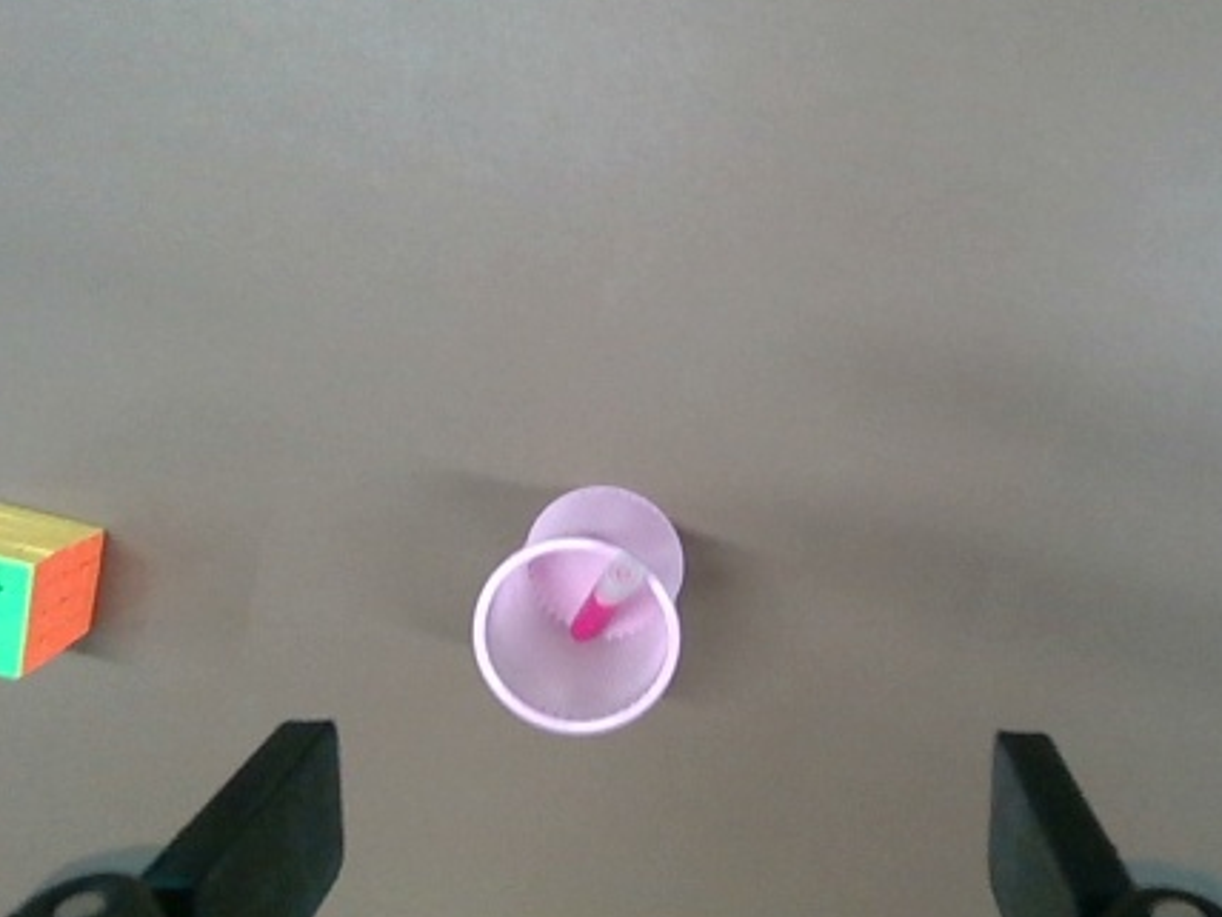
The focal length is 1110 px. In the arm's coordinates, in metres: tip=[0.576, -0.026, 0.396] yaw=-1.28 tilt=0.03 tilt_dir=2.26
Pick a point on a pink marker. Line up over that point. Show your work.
Pink marker: at (603, 598)
Spot straight below the gripper: (742, 423)
Error right in the picture ≈ -0.071 m
Error up in the picture ≈ -0.088 m
Picture right, in the arm's axes = (cos(yaw), sin(yaw)) = (cos(-1.28), sin(-1.28)) = (0.287, -0.958)
Picture up, in the arm's axes = (-sin(yaw), cos(yaw)) = (0.958, 0.287)
Move = error right * picture right + error up * picture up = -0.071 * (0.287, -0.958) + (-0.088) * (0.958, 0.287) = (-0.105, 0.043) m
Goal = tip + move = (0.576, -0.026) + (-0.105, 0.043) = (0.471, 0.017) m
Length of the move = sqrt((-0.105)^2 + 0.043^2) = 0.113 m
Lined up to begin with (within 0.02 m)? 0.113 >= 0.02, so no
